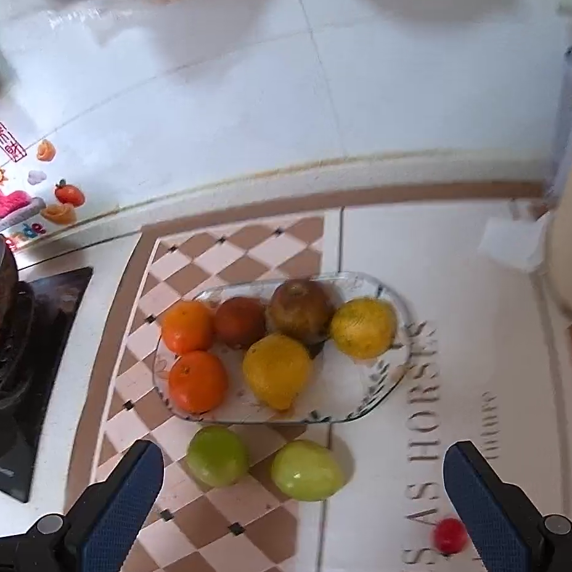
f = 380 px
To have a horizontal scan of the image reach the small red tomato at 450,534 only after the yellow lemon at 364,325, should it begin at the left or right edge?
Left.
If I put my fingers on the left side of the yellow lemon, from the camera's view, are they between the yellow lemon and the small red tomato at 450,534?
No.
